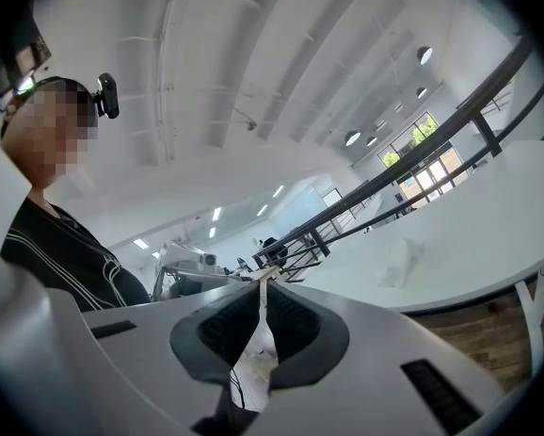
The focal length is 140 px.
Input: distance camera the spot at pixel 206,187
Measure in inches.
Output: 142.7 inches.
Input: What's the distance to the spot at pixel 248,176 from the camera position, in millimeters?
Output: 4420 millimeters.
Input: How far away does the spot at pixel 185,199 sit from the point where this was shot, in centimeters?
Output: 326.4 centimeters.
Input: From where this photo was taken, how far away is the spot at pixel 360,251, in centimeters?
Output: 83.3 centimeters.
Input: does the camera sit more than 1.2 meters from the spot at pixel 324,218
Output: Yep.
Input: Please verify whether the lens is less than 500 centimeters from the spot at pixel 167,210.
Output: Yep.
